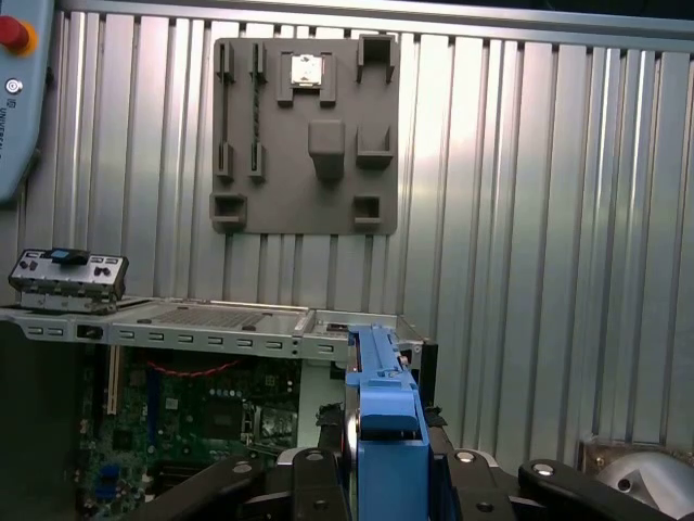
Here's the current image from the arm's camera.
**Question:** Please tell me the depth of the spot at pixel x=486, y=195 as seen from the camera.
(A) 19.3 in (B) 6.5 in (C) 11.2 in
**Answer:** A

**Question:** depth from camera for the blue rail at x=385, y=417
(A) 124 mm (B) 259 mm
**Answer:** A

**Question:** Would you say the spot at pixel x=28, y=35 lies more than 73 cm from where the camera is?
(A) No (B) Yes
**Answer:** A

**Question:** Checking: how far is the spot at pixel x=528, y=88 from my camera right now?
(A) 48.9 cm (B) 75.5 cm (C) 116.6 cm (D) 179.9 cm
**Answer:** A

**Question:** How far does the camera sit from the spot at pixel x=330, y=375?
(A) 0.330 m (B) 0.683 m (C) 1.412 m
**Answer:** A

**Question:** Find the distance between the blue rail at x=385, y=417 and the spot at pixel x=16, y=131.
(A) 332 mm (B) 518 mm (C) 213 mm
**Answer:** B

